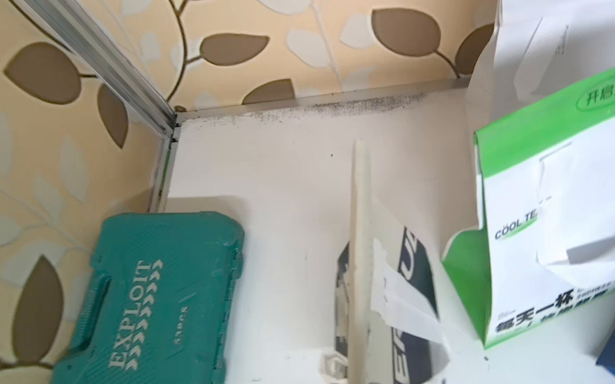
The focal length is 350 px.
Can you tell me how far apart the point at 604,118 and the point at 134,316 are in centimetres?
49.5

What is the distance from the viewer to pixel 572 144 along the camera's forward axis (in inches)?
8.32

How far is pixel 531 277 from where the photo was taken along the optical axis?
10.91 inches

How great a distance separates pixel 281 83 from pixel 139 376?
42.8 cm

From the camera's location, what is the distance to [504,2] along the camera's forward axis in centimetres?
28.2

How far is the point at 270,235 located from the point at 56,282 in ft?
0.844

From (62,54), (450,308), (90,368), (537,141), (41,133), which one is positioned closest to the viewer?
(537,141)

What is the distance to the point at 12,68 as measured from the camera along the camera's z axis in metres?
0.448

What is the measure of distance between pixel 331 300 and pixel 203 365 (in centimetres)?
15.9

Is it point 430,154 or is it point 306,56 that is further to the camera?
point 306,56

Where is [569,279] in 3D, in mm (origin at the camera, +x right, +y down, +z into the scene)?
(222, 70, 263)

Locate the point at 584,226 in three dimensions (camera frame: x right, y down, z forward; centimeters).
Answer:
(23.0, 2.7, 25.7)

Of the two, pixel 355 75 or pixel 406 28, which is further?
pixel 355 75

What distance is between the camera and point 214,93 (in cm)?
62.1

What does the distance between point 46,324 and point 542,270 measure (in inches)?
21.24

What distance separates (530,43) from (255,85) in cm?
41.4

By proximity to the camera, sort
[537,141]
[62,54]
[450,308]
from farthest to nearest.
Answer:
[62,54], [450,308], [537,141]

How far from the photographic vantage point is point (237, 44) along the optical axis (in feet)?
1.742

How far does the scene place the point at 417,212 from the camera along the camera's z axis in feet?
1.490

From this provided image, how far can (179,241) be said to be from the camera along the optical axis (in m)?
0.466

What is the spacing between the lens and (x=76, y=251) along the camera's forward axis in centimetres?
49.4

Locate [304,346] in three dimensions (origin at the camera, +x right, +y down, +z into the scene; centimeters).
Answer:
(-0.1, 17.8, 42.3)

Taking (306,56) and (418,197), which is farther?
(306,56)
